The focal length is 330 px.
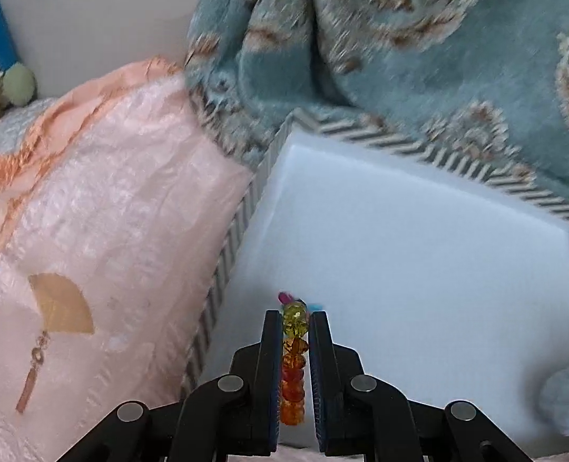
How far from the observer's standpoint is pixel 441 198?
0.830 feet

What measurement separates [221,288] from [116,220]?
0.118 m

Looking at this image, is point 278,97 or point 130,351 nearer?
point 130,351

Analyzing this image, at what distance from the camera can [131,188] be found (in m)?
0.239

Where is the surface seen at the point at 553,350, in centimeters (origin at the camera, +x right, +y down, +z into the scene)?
(21.1, 9.1, 17.7)

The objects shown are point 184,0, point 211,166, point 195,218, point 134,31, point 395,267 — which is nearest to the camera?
point 395,267

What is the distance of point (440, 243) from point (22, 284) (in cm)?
31.7

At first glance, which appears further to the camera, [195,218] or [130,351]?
[195,218]

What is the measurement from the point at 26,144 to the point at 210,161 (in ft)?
0.754

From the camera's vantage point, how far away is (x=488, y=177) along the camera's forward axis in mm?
242

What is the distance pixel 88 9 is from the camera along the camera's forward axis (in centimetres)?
30.6

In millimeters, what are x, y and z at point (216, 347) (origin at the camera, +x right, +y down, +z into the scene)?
(-35, 60, 157)

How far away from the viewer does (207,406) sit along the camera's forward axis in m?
0.065

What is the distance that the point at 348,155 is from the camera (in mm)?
260

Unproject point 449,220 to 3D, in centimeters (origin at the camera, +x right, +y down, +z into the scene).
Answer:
(13.4, -0.9, 24.0)

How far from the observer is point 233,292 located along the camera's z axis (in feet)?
0.589

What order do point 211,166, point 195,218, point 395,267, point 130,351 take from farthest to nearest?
point 211,166 > point 195,218 > point 395,267 > point 130,351

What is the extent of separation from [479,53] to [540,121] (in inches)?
3.78

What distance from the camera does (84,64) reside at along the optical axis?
1.218 ft

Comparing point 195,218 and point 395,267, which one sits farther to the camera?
point 195,218

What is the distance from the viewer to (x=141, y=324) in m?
0.180

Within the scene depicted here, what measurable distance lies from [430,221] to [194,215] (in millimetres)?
181

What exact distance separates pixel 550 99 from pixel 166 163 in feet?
1.247
